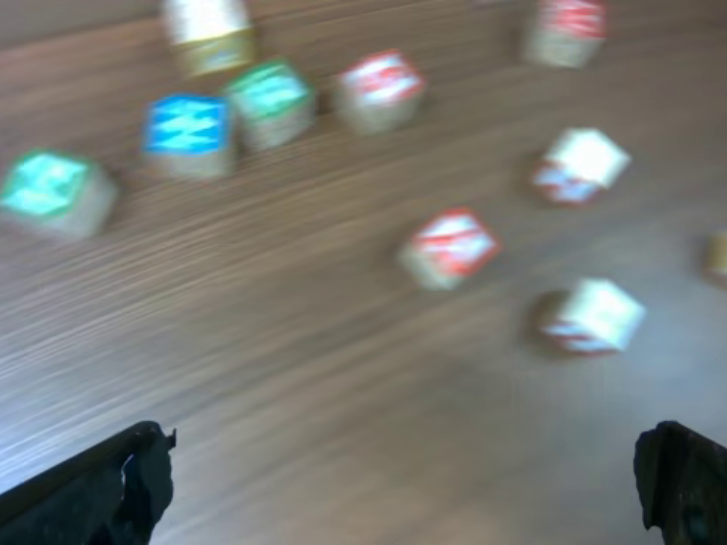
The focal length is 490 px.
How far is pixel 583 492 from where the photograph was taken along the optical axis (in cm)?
25.3

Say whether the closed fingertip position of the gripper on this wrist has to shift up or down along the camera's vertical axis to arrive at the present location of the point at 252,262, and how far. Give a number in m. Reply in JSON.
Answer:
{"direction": "up", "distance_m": 0.039}

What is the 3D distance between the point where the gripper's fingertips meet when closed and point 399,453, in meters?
0.167

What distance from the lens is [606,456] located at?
0.849 ft

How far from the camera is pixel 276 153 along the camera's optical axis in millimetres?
289

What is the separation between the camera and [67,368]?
0.818ft

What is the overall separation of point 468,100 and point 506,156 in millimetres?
45

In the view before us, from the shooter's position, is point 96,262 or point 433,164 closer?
point 96,262

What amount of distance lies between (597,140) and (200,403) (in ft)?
0.857

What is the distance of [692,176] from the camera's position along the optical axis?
31.3 cm

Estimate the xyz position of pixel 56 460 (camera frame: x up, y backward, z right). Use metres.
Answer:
(-0.086, -0.239, -0.140)

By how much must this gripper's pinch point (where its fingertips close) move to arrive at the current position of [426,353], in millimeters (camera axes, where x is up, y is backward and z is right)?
(-10, -171, 26)

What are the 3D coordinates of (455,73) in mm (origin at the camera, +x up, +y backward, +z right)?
(130, -315, 60)

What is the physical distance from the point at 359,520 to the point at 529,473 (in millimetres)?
92

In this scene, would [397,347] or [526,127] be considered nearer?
[397,347]

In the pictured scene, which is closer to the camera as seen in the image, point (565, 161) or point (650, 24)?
point (565, 161)

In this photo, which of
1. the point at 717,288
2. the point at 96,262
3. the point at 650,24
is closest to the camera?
the point at 96,262

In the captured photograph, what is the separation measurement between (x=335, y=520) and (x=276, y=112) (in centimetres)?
20.7

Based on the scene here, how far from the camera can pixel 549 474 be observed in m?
0.254

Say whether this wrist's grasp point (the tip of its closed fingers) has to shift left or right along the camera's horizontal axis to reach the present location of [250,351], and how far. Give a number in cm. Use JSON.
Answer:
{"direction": "left", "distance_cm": 6.6}

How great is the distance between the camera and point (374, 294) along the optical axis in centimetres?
27.2

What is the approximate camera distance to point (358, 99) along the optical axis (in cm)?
28.5

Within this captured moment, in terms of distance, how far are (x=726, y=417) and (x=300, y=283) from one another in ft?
0.859

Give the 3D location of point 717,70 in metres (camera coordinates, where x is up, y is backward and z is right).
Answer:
(0.152, -0.340, 0.265)

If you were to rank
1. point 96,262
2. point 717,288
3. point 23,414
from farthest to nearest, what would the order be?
point 717,288
point 96,262
point 23,414

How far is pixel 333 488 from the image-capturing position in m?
0.244

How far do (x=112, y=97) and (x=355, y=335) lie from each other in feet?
0.623
